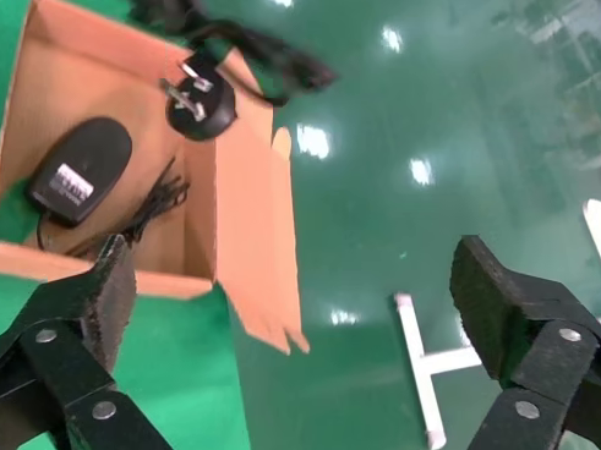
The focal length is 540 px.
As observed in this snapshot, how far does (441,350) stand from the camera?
76.7cm

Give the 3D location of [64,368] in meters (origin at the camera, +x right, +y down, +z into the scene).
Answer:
(-0.042, 0.026, 0.093)

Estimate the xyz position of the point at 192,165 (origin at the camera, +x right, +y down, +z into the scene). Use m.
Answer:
(-0.112, -0.061, 0.545)

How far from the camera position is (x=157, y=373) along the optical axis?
1.491 ft

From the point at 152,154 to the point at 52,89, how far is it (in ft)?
0.36

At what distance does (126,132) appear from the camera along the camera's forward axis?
0.50 meters

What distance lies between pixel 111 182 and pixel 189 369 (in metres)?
0.18

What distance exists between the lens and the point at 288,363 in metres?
0.56

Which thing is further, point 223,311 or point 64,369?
point 223,311

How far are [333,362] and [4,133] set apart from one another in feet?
1.35

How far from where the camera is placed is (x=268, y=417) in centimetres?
52.4

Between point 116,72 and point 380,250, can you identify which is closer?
point 116,72

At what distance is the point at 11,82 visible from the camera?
0.43 metres

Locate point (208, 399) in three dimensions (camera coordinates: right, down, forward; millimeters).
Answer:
(-84, 159, 482)

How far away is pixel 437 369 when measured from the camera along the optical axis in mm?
741

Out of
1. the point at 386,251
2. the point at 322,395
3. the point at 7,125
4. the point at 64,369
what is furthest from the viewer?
the point at 386,251

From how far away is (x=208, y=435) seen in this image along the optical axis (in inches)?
18.46

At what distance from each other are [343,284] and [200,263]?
22.6 cm

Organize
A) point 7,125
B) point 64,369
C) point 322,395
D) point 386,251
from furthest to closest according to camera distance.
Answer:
point 386,251, point 322,395, point 7,125, point 64,369

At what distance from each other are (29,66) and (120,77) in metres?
0.09

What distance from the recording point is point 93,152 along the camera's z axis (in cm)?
46.3

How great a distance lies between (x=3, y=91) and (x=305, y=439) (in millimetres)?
439
